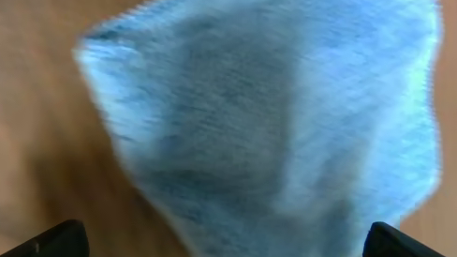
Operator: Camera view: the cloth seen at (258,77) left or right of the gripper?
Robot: Right.
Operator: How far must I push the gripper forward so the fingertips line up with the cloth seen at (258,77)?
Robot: About 38 mm.
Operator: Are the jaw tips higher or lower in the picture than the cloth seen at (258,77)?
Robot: Lower.
